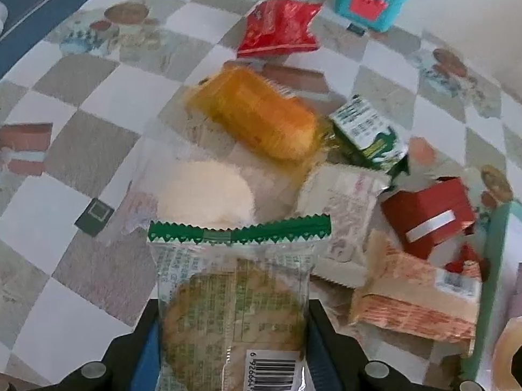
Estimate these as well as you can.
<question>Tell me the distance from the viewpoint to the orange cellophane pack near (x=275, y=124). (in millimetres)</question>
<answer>206 millimetres</answer>
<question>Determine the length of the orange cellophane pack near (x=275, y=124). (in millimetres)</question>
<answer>92 millimetres</answer>
